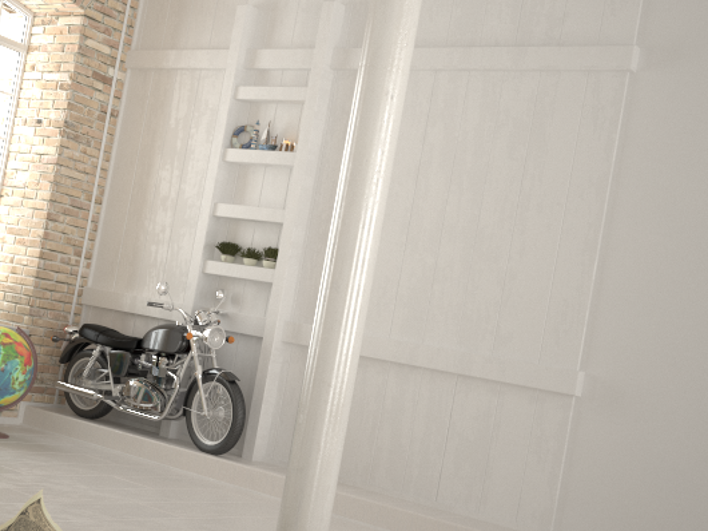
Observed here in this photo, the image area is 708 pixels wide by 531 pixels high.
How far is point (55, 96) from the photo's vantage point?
1041cm

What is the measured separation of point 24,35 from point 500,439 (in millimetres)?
5598

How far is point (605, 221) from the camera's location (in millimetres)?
8559

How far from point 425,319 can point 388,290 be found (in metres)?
0.39

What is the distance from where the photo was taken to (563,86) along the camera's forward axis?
884 centimetres

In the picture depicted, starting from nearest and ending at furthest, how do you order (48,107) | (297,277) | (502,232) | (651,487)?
(651,487) → (502,232) → (297,277) → (48,107)

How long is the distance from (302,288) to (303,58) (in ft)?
6.25

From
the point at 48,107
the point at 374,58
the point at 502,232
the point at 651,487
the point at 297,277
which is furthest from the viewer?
the point at 48,107

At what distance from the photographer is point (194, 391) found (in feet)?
31.2

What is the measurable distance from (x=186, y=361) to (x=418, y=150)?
8.11 ft

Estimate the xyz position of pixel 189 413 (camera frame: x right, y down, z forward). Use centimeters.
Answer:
(-132, 120, 953)

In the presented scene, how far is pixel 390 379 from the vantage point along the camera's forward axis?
916 cm

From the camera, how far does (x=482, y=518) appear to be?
28.2 ft

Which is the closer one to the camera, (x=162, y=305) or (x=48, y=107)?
(x=162, y=305)

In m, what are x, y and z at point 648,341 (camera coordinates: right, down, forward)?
(1.89, 0.50, 8.30)

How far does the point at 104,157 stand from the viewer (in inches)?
426

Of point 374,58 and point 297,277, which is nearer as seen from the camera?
point 374,58

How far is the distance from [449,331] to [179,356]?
93.6 inches

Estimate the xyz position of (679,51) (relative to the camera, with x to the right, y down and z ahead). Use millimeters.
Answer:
(2128, -1427, 8497)

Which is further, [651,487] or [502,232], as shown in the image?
[502,232]

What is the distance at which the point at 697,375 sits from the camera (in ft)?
26.6

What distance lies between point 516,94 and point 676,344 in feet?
6.96

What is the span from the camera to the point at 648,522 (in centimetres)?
813
